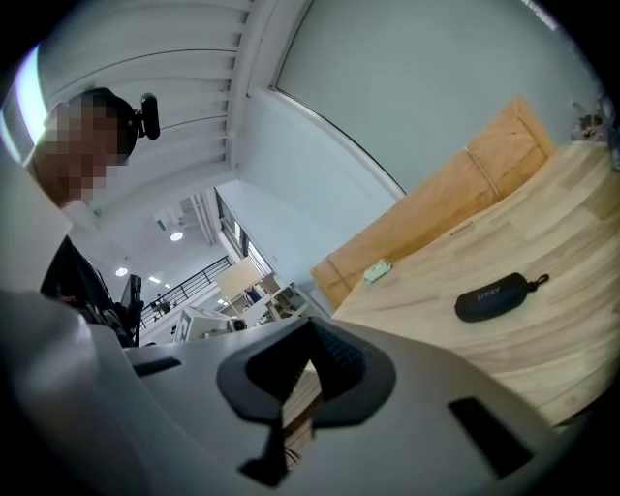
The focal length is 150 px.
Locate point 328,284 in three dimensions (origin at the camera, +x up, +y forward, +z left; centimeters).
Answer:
(-41.1, 143.9, -19.3)

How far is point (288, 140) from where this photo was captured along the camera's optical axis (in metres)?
1.028

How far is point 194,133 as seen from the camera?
1.089 meters

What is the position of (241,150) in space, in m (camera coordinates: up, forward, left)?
(1.166, 1.533, 0.851)

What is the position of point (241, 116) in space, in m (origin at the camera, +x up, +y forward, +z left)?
(1.390, 1.194, 0.744)

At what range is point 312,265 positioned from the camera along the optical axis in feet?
5.377

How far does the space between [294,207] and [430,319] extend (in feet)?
4.317

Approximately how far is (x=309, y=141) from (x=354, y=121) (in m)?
0.338

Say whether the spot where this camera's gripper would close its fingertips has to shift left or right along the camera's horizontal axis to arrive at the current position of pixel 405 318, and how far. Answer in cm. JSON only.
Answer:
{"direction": "right", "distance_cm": 29.8}

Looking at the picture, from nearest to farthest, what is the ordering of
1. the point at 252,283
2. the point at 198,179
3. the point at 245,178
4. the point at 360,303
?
1. the point at 360,303
2. the point at 198,179
3. the point at 245,178
4. the point at 252,283

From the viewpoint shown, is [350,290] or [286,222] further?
[286,222]

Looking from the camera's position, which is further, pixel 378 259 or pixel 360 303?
pixel 378 259

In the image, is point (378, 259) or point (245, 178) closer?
point (378, 259)

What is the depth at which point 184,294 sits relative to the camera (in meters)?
3.901

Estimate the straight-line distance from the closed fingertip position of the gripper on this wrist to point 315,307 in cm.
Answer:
156.6

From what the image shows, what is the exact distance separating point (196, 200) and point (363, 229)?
4825 millimetres

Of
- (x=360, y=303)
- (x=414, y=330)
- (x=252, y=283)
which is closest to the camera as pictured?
(x=414, y=330)

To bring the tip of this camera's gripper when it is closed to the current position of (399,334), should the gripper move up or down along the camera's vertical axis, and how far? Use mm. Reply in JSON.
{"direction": "down", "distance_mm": 202}

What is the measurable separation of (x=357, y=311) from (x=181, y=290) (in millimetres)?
5803

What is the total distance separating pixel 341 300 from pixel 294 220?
0.949 meters

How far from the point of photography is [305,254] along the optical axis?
1632mm

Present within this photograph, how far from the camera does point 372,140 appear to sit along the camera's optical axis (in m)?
0.772

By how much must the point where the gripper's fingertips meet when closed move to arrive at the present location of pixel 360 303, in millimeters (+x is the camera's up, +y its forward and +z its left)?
(-243, 562, -259)

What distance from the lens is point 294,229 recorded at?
5.056 ft

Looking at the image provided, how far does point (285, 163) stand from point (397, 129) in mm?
905

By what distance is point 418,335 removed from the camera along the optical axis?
0.278 meters

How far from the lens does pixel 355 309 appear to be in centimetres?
66.1
